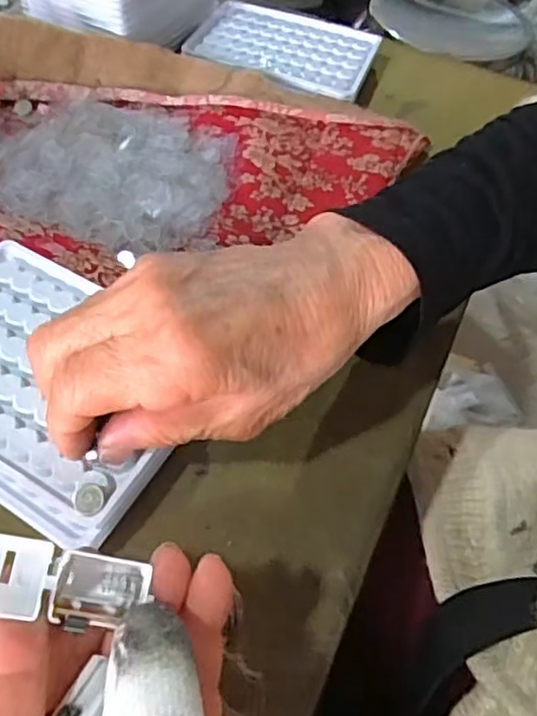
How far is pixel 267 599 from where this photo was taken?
10.20 inches

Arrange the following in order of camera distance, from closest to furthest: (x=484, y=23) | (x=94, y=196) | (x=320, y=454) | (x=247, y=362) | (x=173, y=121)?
(x=247, y=362)
(x=320, y=454)
(x=94, y=196)
(x=173, y=121)
(x=484, y=23)

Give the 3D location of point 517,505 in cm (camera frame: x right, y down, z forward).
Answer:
(13.1, 7.7, 36.2)

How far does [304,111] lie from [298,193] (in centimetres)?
7.4

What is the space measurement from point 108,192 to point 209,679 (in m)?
0.26

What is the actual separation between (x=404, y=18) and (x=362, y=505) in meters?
1.04

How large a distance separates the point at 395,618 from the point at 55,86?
37.9 cm

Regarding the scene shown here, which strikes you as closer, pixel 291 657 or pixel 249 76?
pixel 291 657

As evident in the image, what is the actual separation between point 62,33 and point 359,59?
0.704 ft

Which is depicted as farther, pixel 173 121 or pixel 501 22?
pixel 501 22

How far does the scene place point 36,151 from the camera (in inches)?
14.94

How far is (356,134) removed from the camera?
418mm

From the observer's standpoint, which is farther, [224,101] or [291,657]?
[224,101]

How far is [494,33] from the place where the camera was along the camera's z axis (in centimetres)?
107.1

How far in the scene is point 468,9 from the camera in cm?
108.3

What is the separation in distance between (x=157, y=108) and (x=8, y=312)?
190 mm

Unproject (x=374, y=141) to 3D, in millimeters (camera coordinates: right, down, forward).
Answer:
(68, -139, 416)

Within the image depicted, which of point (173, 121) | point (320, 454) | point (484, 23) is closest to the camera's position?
point (320, 454)

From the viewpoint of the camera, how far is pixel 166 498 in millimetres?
278

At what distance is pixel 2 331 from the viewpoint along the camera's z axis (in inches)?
11.56

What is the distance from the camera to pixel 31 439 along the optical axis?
26.4 centimetres

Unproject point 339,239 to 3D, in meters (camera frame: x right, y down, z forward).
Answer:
(0.027, -0.045, 0.250)

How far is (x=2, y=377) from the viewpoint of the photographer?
28.0 cm
